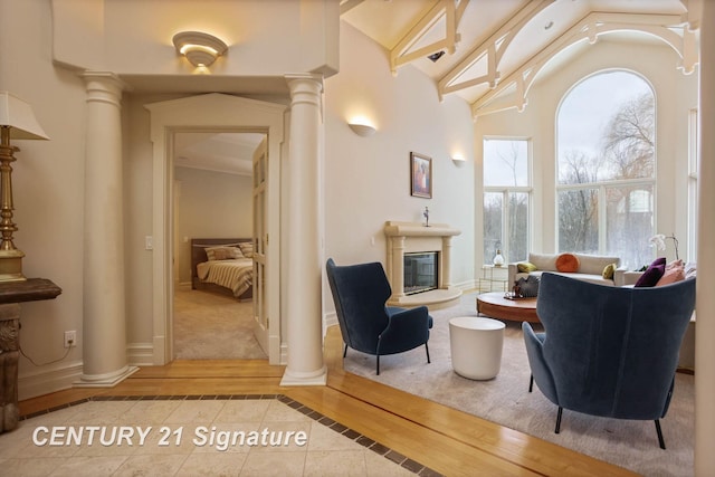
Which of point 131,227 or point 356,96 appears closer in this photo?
point 131,227

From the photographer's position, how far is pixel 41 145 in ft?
8.33

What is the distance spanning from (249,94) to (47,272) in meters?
2.08

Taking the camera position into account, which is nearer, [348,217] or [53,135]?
[53,135]

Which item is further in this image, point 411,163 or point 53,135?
point 411,163

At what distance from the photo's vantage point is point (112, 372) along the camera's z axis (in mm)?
2730

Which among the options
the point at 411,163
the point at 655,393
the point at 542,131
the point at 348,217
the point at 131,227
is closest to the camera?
the point at 655,393

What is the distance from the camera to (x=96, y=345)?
8.83 feet

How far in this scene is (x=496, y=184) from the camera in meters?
7.46

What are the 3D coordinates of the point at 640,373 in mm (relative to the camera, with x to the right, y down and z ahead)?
(1475, 704, 1822)

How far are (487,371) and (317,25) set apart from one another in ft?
9.67

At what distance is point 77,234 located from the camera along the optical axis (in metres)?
2.70

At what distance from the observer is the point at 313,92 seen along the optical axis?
2.72 metres

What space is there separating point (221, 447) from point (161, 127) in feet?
8.39

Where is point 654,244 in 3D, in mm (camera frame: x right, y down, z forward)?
(4844, 91, 5715)

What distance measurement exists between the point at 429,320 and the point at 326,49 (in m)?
2.48

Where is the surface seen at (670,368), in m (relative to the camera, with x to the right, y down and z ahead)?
(1.63, 0.67, 1.82)

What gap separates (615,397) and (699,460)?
0.41 m

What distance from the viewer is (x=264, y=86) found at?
2922 millimetres

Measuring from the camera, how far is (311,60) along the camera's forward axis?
2.65 m

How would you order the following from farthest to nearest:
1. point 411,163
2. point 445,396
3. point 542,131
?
point 542,131, point 411,163, point 445,396

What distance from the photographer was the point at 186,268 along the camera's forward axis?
7242mm

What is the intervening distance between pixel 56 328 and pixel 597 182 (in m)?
8.09
